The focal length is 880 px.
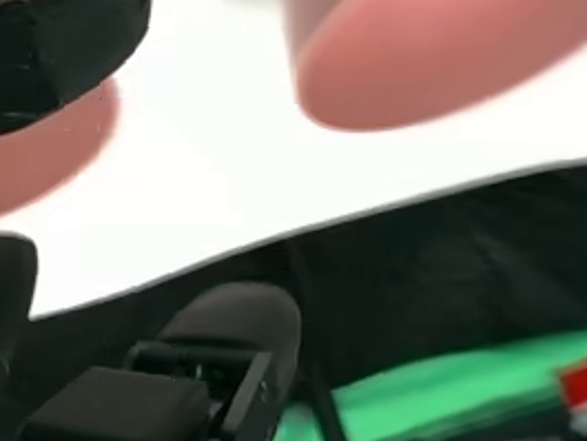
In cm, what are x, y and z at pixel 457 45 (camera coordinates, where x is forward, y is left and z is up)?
(36.5, -6.3, 6.8)

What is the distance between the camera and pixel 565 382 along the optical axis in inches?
35.91

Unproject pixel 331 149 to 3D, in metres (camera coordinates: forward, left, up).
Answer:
(0.514, -0.020, 0.040)

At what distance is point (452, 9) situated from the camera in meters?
0.36

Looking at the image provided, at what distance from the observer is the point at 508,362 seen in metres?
0.87

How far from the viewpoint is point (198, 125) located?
1.388 ft

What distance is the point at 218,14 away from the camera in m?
0.34

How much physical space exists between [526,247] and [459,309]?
8.1 centimetres

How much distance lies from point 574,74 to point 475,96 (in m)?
0.19

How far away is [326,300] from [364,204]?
0.747 feet

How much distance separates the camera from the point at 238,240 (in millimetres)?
606

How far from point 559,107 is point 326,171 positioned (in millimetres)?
152

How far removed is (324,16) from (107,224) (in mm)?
245

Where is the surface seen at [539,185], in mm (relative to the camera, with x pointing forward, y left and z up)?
(832, -215, 30)

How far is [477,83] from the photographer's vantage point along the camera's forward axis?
364mm

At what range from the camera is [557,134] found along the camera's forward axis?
24.54 inches

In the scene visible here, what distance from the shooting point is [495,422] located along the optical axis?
1.12 m
